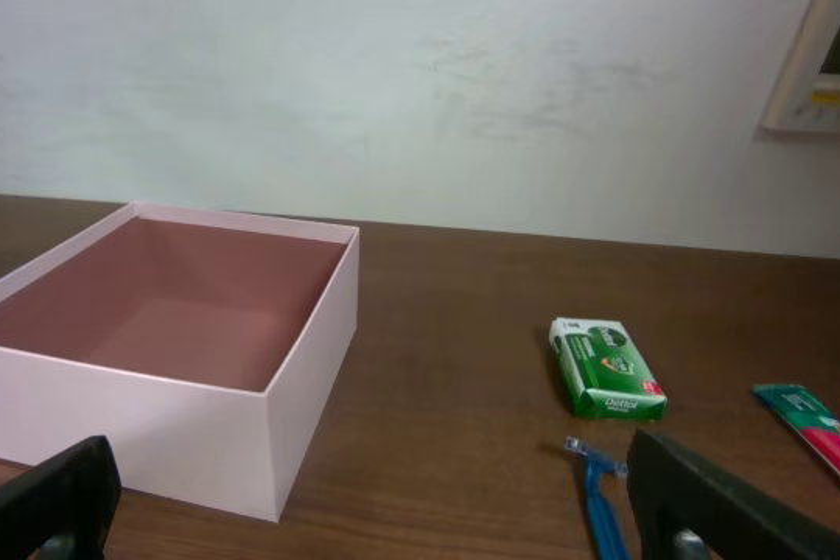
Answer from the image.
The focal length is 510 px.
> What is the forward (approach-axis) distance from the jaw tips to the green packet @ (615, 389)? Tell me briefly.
202 mm or so.
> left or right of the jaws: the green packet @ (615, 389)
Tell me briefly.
Looks like right.
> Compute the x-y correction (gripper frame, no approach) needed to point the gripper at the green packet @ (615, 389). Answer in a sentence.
You'd move 168 mm right and 135 mm down.
